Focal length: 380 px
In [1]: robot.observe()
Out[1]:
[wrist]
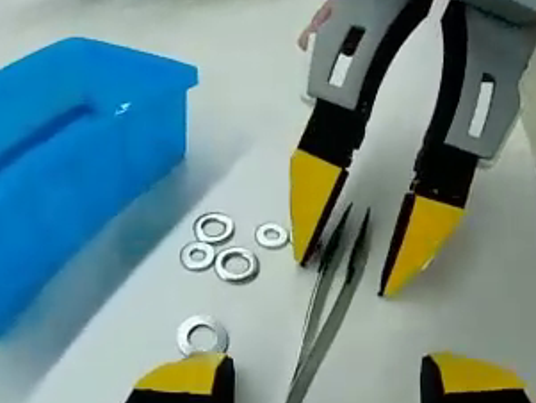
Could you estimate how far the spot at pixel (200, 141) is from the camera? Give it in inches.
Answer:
9.2 inches
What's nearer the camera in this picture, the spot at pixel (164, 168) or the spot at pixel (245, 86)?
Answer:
The spot at pixel (164, 168)
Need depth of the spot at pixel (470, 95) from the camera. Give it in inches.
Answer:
4.9 inches
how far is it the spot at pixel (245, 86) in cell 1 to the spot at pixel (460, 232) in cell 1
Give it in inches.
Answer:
7.9 inches
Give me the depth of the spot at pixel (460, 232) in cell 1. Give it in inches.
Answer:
7.5 inches
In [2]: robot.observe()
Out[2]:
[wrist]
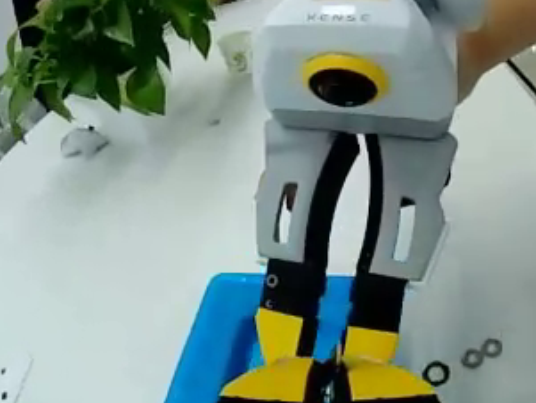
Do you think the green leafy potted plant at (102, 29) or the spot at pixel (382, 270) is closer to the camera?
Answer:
The spot at pixel (382, 270)
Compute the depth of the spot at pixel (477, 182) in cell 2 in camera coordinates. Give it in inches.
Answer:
13.4 inches
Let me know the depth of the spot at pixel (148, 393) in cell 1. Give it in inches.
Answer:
3.4 inches
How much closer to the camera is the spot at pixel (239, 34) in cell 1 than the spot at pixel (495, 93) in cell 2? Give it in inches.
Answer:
2.6 inches
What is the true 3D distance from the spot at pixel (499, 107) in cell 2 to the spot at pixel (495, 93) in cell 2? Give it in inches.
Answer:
1.8 inches
